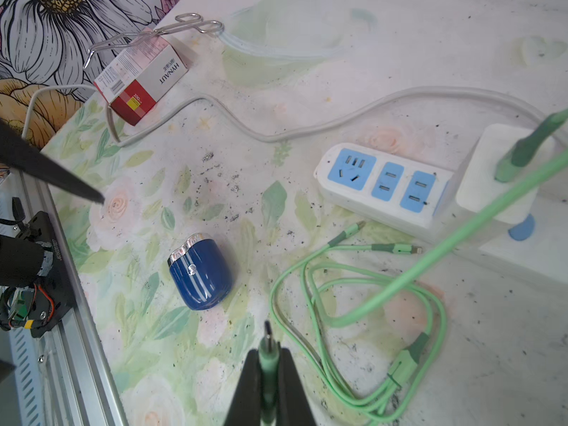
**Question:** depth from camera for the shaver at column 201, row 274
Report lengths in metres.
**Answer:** 0.235 metres

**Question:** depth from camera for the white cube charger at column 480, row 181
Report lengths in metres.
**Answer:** 0.134 metres

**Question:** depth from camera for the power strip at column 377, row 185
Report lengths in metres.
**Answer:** 0.208 metres

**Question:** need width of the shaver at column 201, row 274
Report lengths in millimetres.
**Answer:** 55 millimetres

